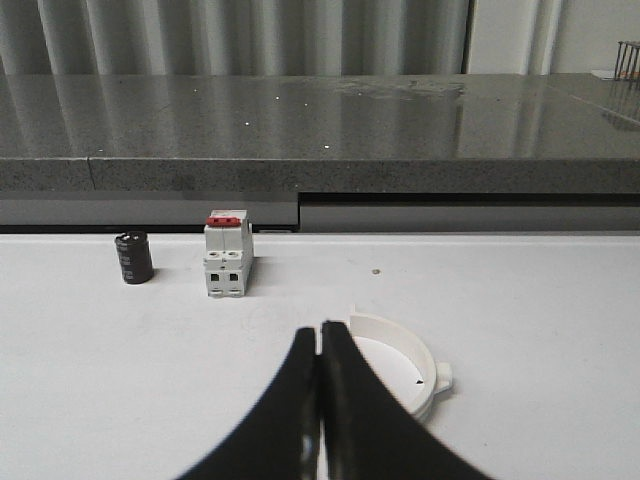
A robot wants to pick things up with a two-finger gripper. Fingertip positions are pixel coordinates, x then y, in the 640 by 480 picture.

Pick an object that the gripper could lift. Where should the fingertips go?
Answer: [[395, 362], [437, 349]]

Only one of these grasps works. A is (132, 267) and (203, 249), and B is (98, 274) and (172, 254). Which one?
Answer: B

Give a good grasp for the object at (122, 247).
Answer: [[113, 273], [156, 253]]

